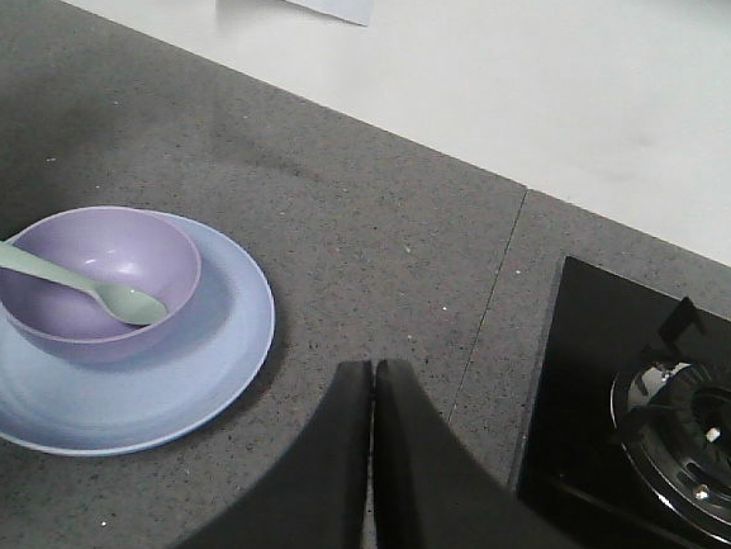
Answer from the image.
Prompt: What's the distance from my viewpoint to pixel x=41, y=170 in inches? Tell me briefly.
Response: Roughly 23.5 inches from the viewpoint.

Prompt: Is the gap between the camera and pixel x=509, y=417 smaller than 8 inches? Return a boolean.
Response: false

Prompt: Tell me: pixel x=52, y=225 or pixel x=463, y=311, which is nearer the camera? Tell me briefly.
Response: The closer one is pixel x=52, y=225.

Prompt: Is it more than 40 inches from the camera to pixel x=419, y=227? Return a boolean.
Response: false

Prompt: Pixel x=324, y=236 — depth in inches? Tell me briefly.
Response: 24.2 inches, roughly.

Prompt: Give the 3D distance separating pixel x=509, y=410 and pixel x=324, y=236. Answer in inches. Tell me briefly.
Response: Looks like 9.4 inches.

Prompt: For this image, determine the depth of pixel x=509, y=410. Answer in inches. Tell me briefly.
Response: The depth is 20.2 inches.

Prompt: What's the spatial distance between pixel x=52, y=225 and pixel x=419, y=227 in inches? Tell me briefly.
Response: 13.3 inches or so.

